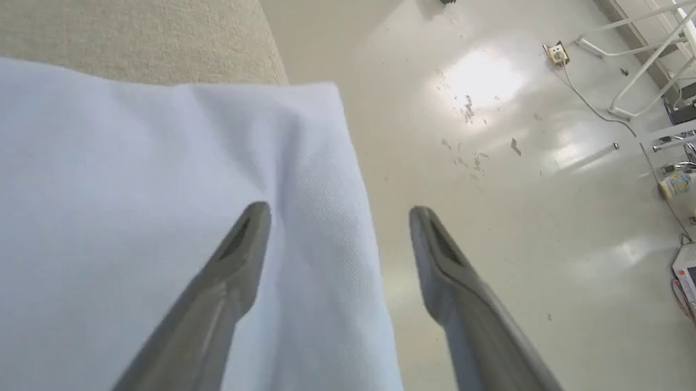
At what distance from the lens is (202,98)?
0.543ft

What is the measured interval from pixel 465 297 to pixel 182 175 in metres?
0.125

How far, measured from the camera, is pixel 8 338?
10.1 centimetres

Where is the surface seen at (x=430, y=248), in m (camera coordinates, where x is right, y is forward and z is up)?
(0.021, 0.093, -0.014)

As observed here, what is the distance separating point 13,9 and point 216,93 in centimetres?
11.4

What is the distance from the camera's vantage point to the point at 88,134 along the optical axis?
134mm

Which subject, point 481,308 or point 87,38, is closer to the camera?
point 481,308

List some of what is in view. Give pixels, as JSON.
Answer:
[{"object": "floor", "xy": [511, 139]}]

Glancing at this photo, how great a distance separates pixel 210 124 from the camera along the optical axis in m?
0.165

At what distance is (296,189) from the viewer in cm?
16.7

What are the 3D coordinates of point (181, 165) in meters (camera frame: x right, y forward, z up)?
(-0.073, 0.153, 0.013)

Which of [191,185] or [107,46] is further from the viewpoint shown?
[107,46]

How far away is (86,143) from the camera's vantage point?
0.433ft

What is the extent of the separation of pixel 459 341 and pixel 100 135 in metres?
0.149

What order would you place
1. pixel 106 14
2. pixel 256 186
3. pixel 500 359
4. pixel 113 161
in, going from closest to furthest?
pixel 500 359 → pixel 113 161 → pixel 256 186 → pixel 106 14

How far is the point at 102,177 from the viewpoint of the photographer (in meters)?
0.132

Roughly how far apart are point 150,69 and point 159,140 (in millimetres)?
70

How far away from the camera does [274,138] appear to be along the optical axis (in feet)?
0.554
